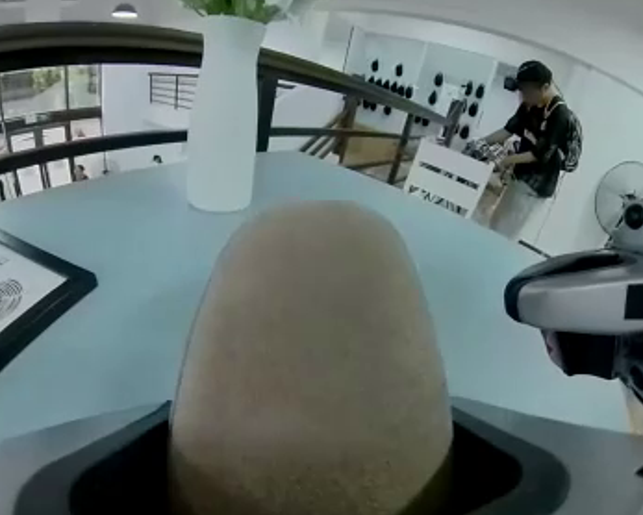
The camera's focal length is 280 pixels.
What's the additional depth of pixel <477, 195> compared with pixel <169, 228>?

The gap is 942 millimeters.

Tell me the distance from the viewpoint to pixel <176, 19>.

Pixel <176, 19> sits about 3729 millimeters away.

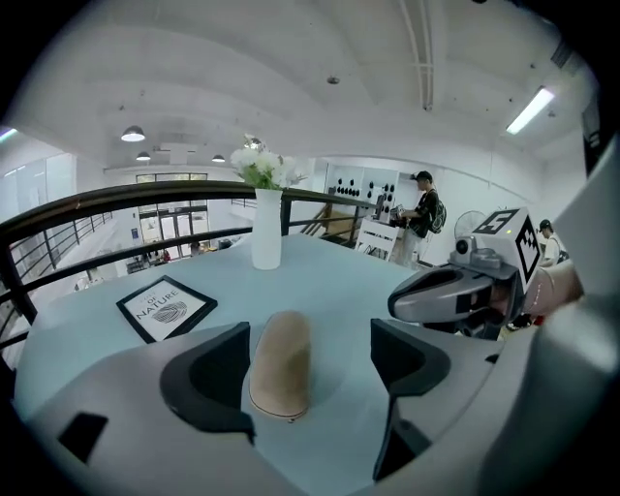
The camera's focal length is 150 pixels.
What's the additional depth of pixel <333, 169> compared with pixel <285, 146>?

The gap is 876 millimeters.

Tell me the distance from the viewpoint to pixel <208, 350>.

Pixel <208, 350> sits about 43 millimeters away.

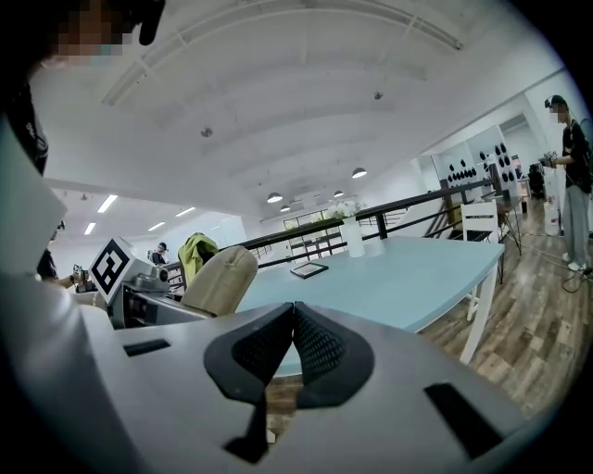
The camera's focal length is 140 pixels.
What's the additional depth of pixel <366, 116> compared with the vase at <352, 237>?

The gap is 2125 millimeters.

Tell me the distance from the viewpoint to pixel <311, 211>.

Pixel <311, 211> sits about 6971 millimeters away.

